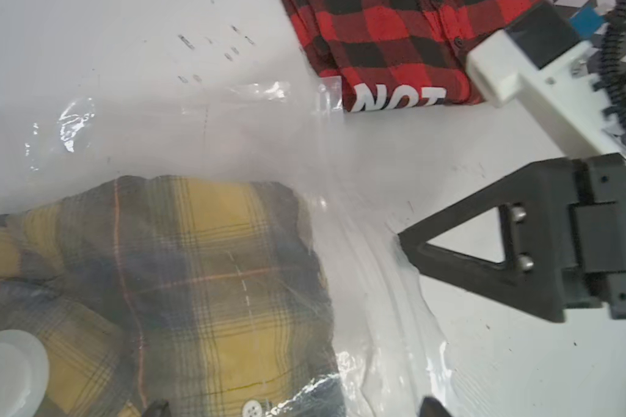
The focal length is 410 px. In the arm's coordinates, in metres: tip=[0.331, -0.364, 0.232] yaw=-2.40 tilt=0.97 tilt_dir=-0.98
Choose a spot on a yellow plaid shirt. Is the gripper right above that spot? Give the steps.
Yellow plaid shirt: pixel (162, 277)
Where the gripper would land: (203, 394)
Error right in the picture ≈ -0.027 m
Error up in the picture ≈ 0.056 m
Picture right, in the arm's axes = (cos(yaw), sin(yaw)) = (cos(-2.40), sin(-2.40)) = (-0.737, -0.675)
Picture up, in the arm's axes = (-sin(yaw), cos(yaw)) = (0.675, -0.737)
Move = error right · picture right + error up · picture up = -0.027 · (-0.737, -0.675) + 0.056 · (0.675, -0.737) = (0.058, -0.023) m
Target = tip + move = (0.331, -0.364) + (0.058, -0.023) = (0.389, -0.387) m
Length of the move = √(0.058² + (-0.023)²) = 0.062 m
Lined up (within 0.02 m)? 0.062 ≥ 0.02, so no
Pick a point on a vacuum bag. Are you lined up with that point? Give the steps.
Vacuum bag: pixel (377, 309)
Where the gripper would land: (203, 394)
Error right in the picture ≈ 0.142 m
Error up in the picture ≈ 0.057 m
Picture right, in the arm's axes = (cos(yaw), sin(yaw)) = (cos(-2.40), sin(-2.40)) = (-0.737, -0.675)
Picture up, in the arm's axes = (-sin(yaw), cos(yaw)) = (0.675, -0.737)
Move = error right · picture right + error up · picture up = 0.142 · (-0.737, -0.675) + 0.057 · (0.675, -0.737) = (-0.066, -0.138) m
Target = tip + move = (0.331, -0.364) + (-0.066, -0.138) = (0.265, -0.502) m
Length of the move = √((-0.066)² + (-0.138)²) = 0.153 m
Lined up (within 0.02 m)? 0.153 ≥ 0.02, so no
